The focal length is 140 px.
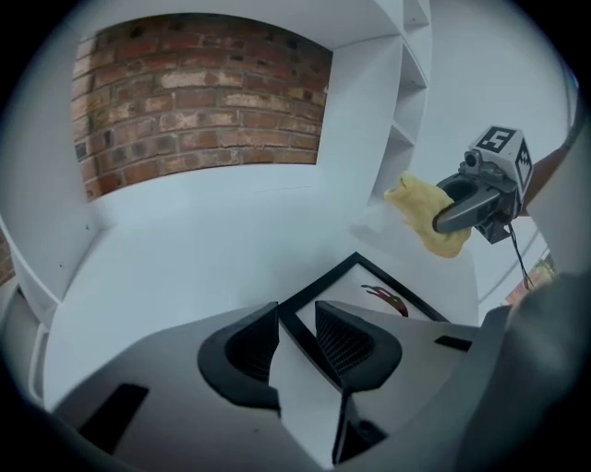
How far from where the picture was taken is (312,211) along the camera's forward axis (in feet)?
1.078

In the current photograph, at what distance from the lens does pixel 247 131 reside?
0.354 m

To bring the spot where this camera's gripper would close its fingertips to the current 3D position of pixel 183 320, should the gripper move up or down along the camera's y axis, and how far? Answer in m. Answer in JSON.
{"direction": "down", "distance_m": 0.031}

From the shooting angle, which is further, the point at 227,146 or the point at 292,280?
the point at 227,146

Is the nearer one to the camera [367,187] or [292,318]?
[292,318]

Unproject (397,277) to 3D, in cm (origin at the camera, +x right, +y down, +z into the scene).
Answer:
(15.7, 6.5, 18.5)

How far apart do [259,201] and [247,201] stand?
2.8 cm

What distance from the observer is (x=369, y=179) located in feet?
1.087

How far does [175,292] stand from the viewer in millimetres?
125

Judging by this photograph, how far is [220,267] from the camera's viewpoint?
165 mm

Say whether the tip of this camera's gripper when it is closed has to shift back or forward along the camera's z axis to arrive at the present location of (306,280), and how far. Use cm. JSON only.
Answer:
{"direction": "forward", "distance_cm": 5.6}

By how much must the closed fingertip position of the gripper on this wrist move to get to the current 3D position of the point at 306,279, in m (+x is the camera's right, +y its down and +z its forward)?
(0.004, 0.001, 0.057)

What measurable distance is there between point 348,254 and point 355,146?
0.313m

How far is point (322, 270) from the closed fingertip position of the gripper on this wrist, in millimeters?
78

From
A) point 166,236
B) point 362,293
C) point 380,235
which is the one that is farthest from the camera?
point 380,235

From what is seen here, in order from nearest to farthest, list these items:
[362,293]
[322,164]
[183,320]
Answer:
[183,320]
[362,293]
[322,164]

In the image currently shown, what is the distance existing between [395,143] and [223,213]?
63.7 cm

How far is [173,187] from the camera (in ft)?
0.858

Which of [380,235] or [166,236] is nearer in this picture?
[166,236]

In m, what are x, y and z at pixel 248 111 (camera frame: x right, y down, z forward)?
(-0.140, -0.369, 0.319)

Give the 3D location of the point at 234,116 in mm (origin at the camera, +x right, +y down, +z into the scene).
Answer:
(-178, -341, 307)

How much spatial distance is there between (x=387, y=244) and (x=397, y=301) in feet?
0.451

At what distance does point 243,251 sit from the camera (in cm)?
19.5

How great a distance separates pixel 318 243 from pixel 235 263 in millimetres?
131

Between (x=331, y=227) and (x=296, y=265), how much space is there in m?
0.133

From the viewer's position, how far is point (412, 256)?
23.1cm

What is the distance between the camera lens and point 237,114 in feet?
1.014
